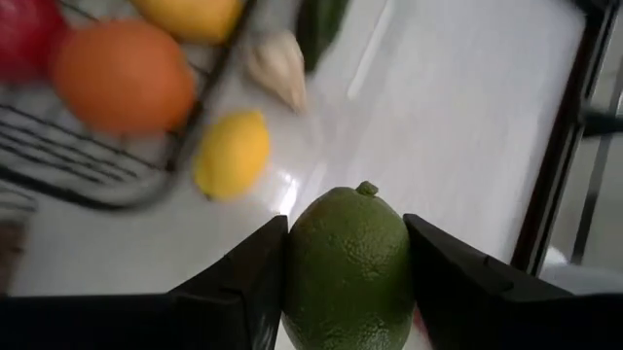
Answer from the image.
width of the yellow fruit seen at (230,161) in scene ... 4.7 cm
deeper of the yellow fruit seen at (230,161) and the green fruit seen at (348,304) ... The yellow fruit
